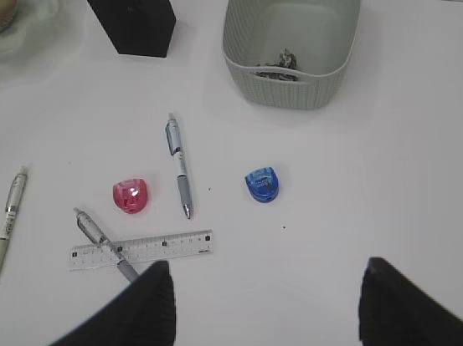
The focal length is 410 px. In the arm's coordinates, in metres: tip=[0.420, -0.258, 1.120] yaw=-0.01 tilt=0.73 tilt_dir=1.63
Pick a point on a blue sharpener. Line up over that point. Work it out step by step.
Blue sharpener: pixel (260, 184)
Where the gripper would land: (278, 301)
Offset right in the image ≈ -0.018 m
Offset up in the image ≈ 0.133 m
Image right, in the arm's axes = (cos(yaw), sin(yaw)) = (cos(-0.01), sin(-0.01)) = (1.000, -0.010)
Image up, in the arm's axes = (-sin(yaw), cos(yaw)) = (0.010, 1.000)
Move = offset right · image right + offset up · image up = -0.018 · (1.000, -0.010) + 0.133 · (0.010, 1.000) = (-0.017, 0.133) m
Target = tip + move = (0.420, -0.258) + (-0.017, 0.133) = (0.403, -0.125) m
Distance to move = √((-0.017)² + 0.133²) = 0.134 m
Already lined up (within 0.02 m)? 0.134 ≥ 0.02, so no
